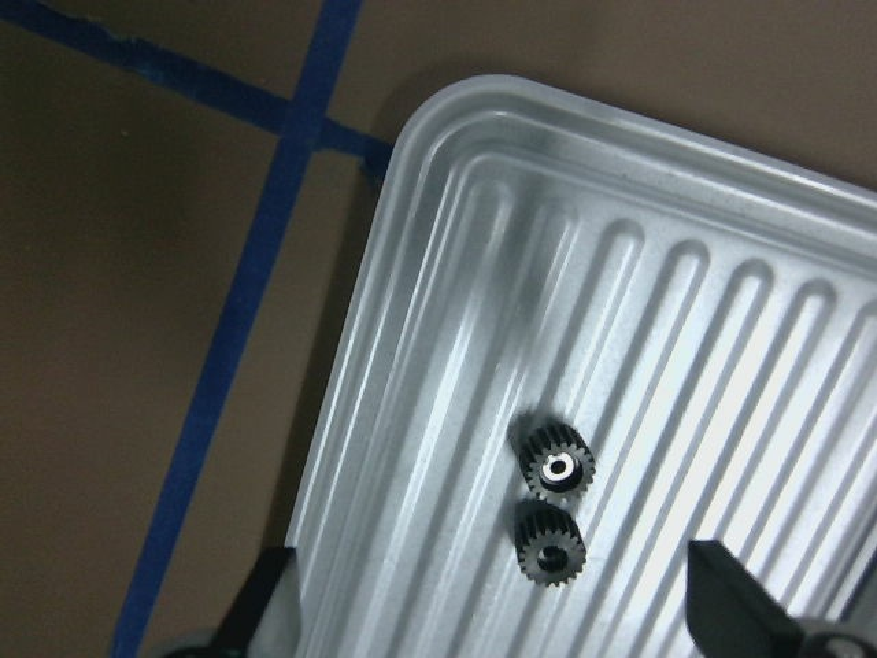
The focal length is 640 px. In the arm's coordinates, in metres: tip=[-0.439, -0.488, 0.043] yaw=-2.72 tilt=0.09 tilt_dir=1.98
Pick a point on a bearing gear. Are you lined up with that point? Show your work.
Bearing gear: at (550, 544)
Where the gripper would land: (478, 480)
Offset right in the image ≈ 0.022 m
Offset up in the image ≈ -0.017 m
Image right, in the arm's axes = (cos(yaw), sin(yaw)) = (cos(-2.72), sin(-2.72)) = (-0.912, -0.409)
Image up, in the arm's axes = (-sin(yaw), cos(yaw)) = (0.409, -0.912)
Move = offset right × image right + offset up × image up = 0.022 × (-0.912, -0.409) + (-0.017) × (0.409, -0.912) = (-0.027, 0.007) m
Goal = tip + move = (-0.439, -0.488) + (-0.027, 0.007) = (-0.466, -0.481) m
Length of the move = √((-0.027)² + 0.007²) = 0.028 m
Lined up (within 0.02 m)? 0.028 ≥ 0.02, so no
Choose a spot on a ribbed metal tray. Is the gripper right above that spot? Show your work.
Ribbed metal tray: at (617, 273)
Where the gripper would land: (478, 480)
Offset right in the image ≈ 0.042 m
Offset up in the image ≈ 0.066 m
Image right, in the arm's axes = (cos(yaw), sin(yaw)) = (cos(-2.72), sin(-2.72)) = (-0.912, -0.409)
Image up, in the arm's axes = (-sin(yaw), cos(yaw)) = (0.409, -0.912)
Move = offset right × image right + offset up × image up = 0.042 × (-0.912, -0.409) + 0.066 × (0.409, -0.912) = (-0.011, -0.077) m
Goal = tip + move = (-0.439, -0.488) + (-0.011, -0.077) = (-0.450, -0.565) m
Length of the move = √((-0.011)² + (-0.077)²) = 0.078 m
Lined up (within 0.02 m)? 0.078 ≥ 0.02, so no
